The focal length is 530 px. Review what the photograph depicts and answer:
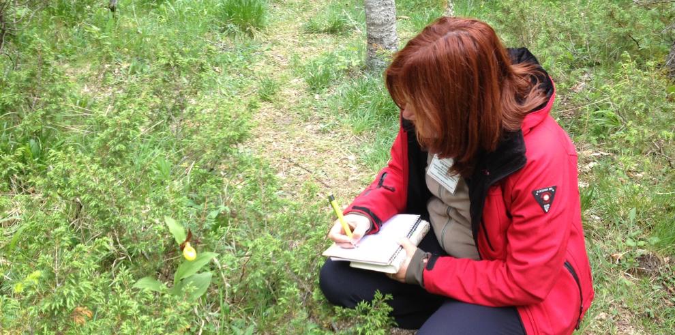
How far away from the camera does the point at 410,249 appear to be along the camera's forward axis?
84.2 inches

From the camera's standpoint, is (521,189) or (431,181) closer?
(521,189)

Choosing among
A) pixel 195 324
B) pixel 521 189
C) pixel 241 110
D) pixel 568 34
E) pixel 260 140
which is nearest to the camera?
pixel 521 189

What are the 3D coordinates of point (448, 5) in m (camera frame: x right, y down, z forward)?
(1.21, -1.75, 5.74)

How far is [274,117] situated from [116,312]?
2685mm

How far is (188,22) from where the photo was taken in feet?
16.6

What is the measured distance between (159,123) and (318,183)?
1.10m

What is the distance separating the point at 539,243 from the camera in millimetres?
1792

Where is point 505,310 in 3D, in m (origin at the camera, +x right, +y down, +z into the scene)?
(0.62, 0.53, 1.95)

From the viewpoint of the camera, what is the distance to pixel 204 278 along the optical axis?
7.57 ft

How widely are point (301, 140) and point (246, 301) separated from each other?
1810 millimetres

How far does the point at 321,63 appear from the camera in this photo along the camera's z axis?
193 inches

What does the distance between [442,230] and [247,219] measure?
98cm

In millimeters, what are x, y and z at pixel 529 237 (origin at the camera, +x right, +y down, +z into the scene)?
(656, 240, 1811)

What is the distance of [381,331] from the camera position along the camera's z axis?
2.02m

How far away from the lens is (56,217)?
7.34ft

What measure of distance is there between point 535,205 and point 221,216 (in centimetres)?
168

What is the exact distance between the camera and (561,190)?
178 centimetres

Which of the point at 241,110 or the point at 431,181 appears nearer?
the point at 431,181

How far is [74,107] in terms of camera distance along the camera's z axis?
3510 mm

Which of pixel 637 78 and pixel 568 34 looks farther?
pixel 568 34

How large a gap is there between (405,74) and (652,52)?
3.74 meters

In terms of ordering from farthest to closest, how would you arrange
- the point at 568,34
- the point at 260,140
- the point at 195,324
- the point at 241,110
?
the point at 568,34
the point at 260,140
the point at 241,110
the point at 195,324
